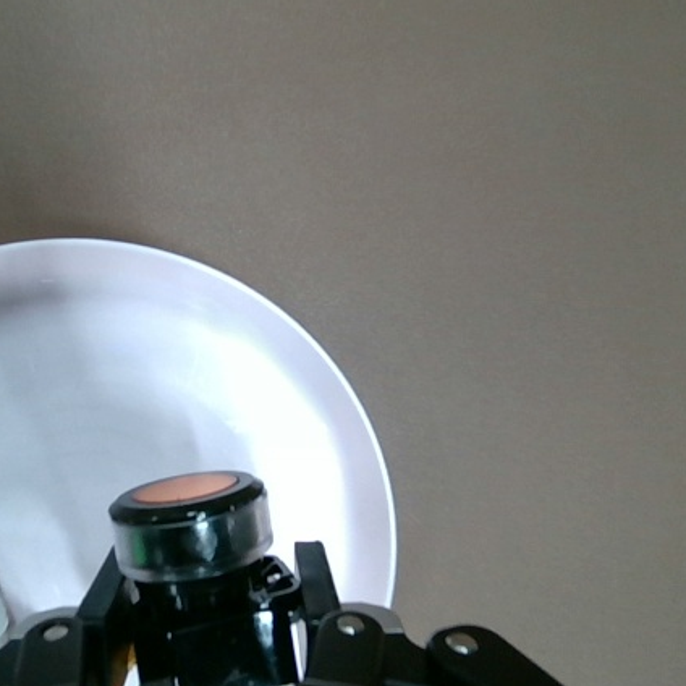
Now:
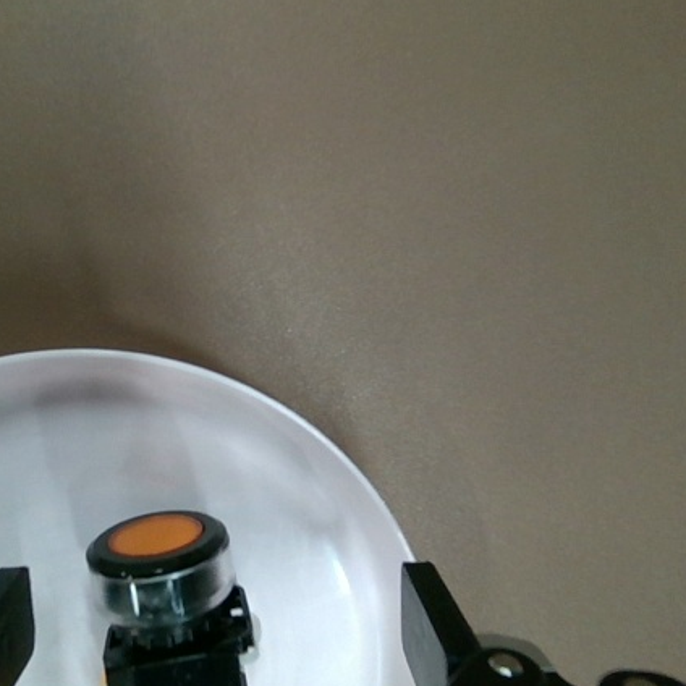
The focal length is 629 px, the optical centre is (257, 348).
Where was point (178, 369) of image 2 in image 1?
[171, 264]
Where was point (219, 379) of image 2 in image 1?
[207, 275]
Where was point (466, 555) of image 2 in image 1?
[422, 453]
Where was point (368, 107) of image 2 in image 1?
[344, 45]
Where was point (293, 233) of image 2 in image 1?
[275, 154]
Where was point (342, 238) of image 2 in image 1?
[318, 161]
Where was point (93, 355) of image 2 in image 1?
[94, 247]
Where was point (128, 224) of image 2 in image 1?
[127, 137]
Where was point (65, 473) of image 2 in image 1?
[64, 359]
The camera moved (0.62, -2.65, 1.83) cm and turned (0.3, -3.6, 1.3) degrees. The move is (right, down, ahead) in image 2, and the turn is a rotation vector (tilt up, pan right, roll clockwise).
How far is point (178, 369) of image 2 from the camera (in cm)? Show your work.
Same point in image 1: (171, 264)
Lens distortion: small
Without the rotation = (171, 264) rotated by (-0.3, 3.6, -1.3) degrees = (209, 269)
Parallax in y = 269 − 369 = -100 px
Pixels from centre = 269 − 348 = -79 px
Depth = (focal length × move down − pixels from centre × move ahead) / parallax = (629 × (-2.65) − (-79) × 1.83) / (-100) = (-1666.85 − (-144.57)) / (-100) = -1522.28 / (-100) = 15.2 cm
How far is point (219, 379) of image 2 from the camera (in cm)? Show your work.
Same point in image 1: (207, 275)
Lens distortion: small
Without the rotation = (207, 275) rotated by (-0.3, 3.6, -1.3) degrees = (245, 279)
Parallax in y = 279 − 379 = -100 px
Pixels from centre = 279 − 348 = -69 px
Depth = (focal length × move down − pixels from centre × move ahead) / parallax = (629 × (-2.65) − (-69) × 1.83) / (-100) = (-1666.85 − (-126.27)) / (-100) = -1540.58 / (-100) = 15.4 cm
